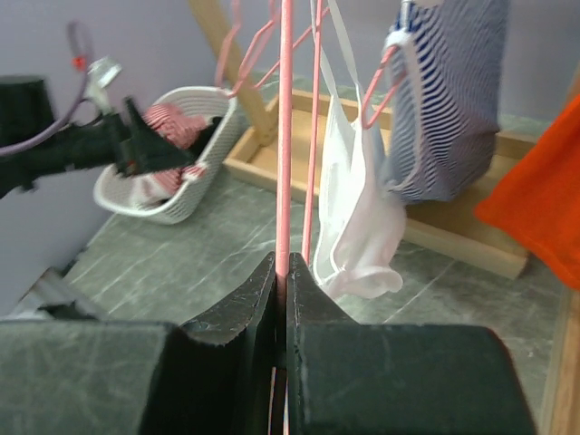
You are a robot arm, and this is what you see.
How far from the surface at (439, 365) is the surface at (406, 314)?
[a] 553 mm
[b] 1046 mm
[c] 292 mm
-> a
Distance of the surface at (302, 150) from the lens?
[a] 771 mm
[b] 1318 mm
-> a
In this image, is the surface at (304, 265) over 90 mm away from the camera?
[a] Yes
[b] No
-> a
Depth reading at the surface at (406, 314)?
[a] 3245 mm
[b] 1789 mm
[c] 544 mm
[d] 987 mm
-> c
What's the camera depth reading for the surface at (402, 296)?
[a] 286 mm
[b] 559 mm
-> b
